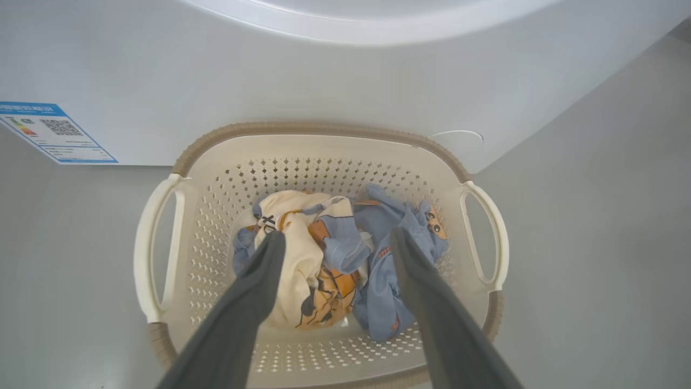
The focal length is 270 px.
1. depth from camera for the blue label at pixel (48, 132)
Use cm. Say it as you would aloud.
twenty-four centimetres
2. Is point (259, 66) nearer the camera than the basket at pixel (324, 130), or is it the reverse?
point (259, 66)
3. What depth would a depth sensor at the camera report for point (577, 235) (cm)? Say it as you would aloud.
forty-six centimetres
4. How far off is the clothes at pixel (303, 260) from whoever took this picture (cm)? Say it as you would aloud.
twenty-two centimetres
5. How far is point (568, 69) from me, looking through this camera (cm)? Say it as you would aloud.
twenty-three centimetres
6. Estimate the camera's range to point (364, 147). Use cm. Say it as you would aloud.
twenty-nine centimetres
